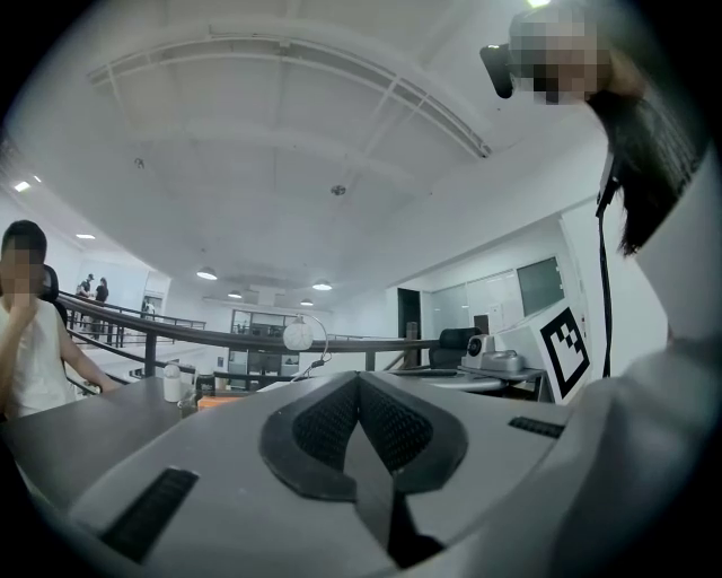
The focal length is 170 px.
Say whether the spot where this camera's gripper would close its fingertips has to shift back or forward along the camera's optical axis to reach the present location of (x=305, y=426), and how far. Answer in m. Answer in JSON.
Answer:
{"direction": "back", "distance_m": 0.049}

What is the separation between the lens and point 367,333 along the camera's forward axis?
16.764 feet

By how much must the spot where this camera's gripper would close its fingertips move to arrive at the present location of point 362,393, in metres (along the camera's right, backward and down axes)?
(-0.006, 0.010, 0.014)

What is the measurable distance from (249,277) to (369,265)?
4240 millimetres

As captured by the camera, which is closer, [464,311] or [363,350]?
[363,350]

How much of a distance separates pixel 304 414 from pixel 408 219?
12.078 ft

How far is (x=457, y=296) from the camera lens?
13.519 feet

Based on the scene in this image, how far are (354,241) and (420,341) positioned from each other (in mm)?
3441

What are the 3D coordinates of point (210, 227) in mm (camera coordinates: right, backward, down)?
(-3627, -3232, -1518)

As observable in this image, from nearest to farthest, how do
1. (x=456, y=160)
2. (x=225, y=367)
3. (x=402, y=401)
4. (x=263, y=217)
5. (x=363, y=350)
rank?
(x=402, y=401) → (x=363, y=350) → (x=456, y=160) → (x=263, y=217) → (x=225, y=367)

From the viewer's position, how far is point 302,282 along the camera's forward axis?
590.2 centimetres

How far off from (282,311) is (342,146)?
5.775 metres

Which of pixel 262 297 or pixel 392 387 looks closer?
pixel 392 387

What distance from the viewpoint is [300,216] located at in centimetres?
341.0

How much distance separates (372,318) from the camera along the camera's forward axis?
16.380ft

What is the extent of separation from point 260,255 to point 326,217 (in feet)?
8.137

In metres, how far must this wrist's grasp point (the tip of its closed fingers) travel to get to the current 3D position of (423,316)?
4.920

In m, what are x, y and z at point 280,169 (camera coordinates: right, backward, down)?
(-1.326, -2.366, -2.015)

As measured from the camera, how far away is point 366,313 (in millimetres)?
5270

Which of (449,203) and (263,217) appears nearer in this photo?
(449,203)

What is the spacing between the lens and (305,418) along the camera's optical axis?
62mm

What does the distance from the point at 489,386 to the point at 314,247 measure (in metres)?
4.680

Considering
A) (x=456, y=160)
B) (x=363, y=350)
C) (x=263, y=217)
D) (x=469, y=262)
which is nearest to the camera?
(x=363, y=350)

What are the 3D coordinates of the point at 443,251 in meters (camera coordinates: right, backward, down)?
(1.380, -2.579, -0.629)

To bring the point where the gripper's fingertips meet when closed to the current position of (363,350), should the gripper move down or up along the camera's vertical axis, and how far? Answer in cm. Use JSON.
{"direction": "down", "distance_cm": 34.8}

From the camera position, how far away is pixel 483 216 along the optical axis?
77.41 inches

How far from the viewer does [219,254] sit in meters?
4.194
